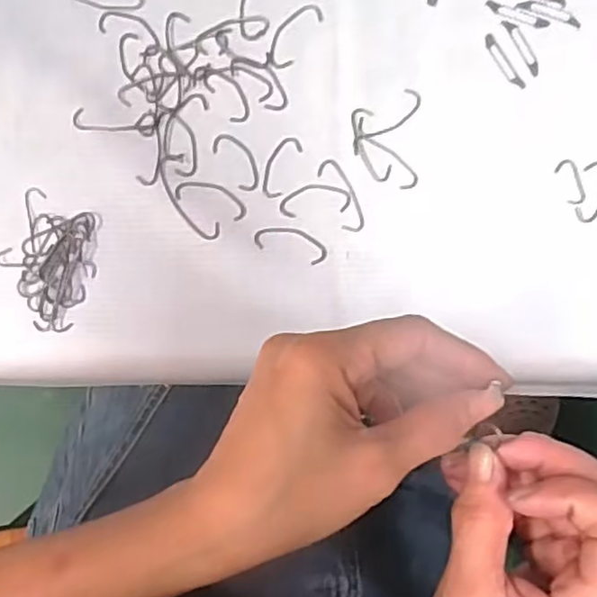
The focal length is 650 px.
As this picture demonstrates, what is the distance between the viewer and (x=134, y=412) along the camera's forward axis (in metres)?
0.421

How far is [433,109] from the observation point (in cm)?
38.0

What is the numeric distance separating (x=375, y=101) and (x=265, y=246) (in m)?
0.097

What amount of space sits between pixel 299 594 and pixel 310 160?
237mm

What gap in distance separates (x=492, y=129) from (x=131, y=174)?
194 millimetres

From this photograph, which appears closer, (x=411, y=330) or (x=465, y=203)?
(x=411, y=330)

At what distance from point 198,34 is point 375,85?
0.330 ft

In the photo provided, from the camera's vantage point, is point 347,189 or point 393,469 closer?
point 393,469

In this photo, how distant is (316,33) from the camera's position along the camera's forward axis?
381mm

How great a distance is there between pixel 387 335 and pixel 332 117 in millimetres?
175

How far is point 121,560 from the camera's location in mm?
220

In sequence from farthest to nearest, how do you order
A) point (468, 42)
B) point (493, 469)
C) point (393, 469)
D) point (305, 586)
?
1. point (468, 42)
2. point (305, 586)
3. point (493, 469)
4. point (393, 469)

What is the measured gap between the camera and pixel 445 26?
387mm

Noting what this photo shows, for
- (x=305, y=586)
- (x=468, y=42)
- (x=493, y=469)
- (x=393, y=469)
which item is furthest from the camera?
(x=468, y=42)

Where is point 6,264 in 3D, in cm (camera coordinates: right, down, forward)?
(-16.2, -2.0, 34.3)

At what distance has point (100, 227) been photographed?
1.162 ft

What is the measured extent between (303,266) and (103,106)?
142 millimetres

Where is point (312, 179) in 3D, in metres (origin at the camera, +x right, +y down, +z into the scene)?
(0.005, -0.063, 0.370)

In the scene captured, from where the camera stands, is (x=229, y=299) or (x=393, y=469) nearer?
(x=393, y=469)

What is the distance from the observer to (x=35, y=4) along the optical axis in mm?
367

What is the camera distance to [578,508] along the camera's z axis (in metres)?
0.233

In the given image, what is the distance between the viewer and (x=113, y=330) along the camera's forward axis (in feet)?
1.139

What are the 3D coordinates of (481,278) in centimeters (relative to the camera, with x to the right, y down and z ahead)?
(9.4, -0.8, 37.2)
